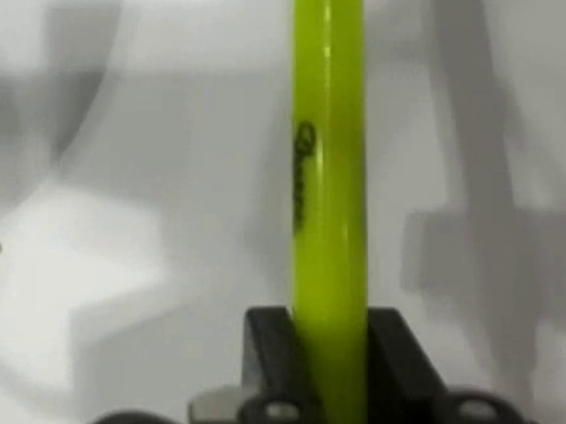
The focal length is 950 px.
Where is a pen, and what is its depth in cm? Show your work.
Location: (330, 60)
Edges: (291, 139), (365, 139)
Span in pixels = 365 - 291 = 74 px
True span ≈ 1.2 cm
Distance from the camera = focal length · true span / span in pixels = 950 · 1.2 / 74 = 15.4 cm
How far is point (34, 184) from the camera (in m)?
0.233
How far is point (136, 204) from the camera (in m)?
0.234
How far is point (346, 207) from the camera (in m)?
0.154
